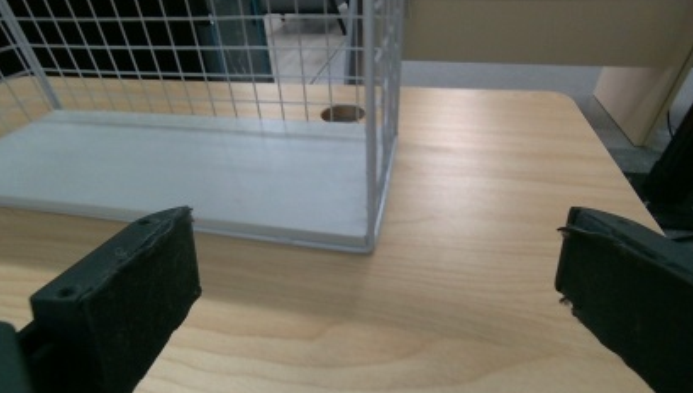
* **the spot at pixel <446, 204> to the spot at pixel <653, 190> dist (cm):** 142
* **the spot at pixel <639, 173> to the spot at pixel <536, 310> dist (cm):** 156
* **the spot at pixel <641, 70> to the spot at pixel <210, 214> dist (cm):** 205
* **the spot at pixel <653, 190> depth estimate (cm):** 129
* **the spot at pixel <536, 310> camera distance (cm):** 21
* **proximity winner the spot at pixel <639, 173> vs the spot at pixel <210, 214>:** spot at pixel <210, 214>
* **the spot at pixel <641, 70> or the spot at pixel <446, 204> in front:** spot at pixel <446, 204>
